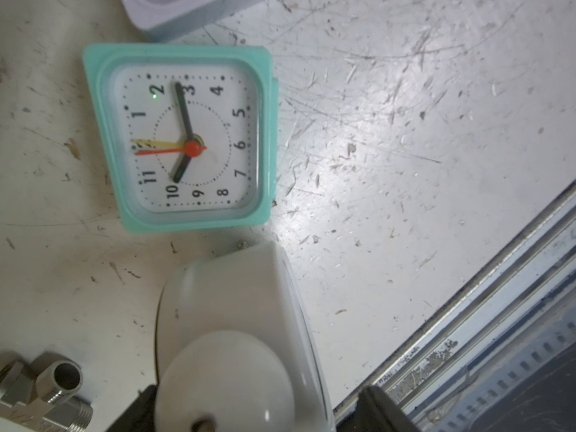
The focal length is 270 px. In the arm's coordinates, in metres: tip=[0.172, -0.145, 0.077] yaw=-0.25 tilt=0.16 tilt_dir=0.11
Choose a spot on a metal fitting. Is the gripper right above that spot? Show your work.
Metal fitting: at (34, 395)
Where the gripper would land: (245, 288)
Offset right in the image ~ -0.114 m
Offset up in the image ~ -0.040 m
Image right, in the arm's axes = (cos(yaw), sin(yaw)) = (cos(-0.25), sin(-0.25)) = (0.969, -0.247)
Image up, in the arm's axes = (-sin(yaw), cos(yaw)) = (0.247, 0.969)
Move = offset right * image right + offset up * image up = -0.114 * (0.969, -0.247) + (-0.040) * (0.247, 0.969) = (-0.120, -0.011) m
New position = tip + move = (0.172, -0.145) + (-0.120, -0.011) = (0.052, -0.156) m
Distance to move = sqrt((-0.120)**2 + (-0.011)**2) = 0.121 m
Lined up (within 0.02 m)? 0.121 >= 0.02, so no
